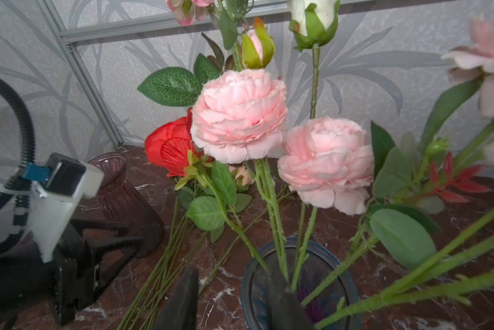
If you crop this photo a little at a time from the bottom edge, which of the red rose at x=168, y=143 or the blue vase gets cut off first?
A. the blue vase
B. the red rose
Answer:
A. the blue vase
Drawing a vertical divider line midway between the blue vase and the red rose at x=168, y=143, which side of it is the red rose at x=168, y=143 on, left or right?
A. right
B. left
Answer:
B. left
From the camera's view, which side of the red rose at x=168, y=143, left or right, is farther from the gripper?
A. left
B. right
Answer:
A. left
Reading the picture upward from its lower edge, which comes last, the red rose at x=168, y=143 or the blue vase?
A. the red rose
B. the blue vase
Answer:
A. the red rose
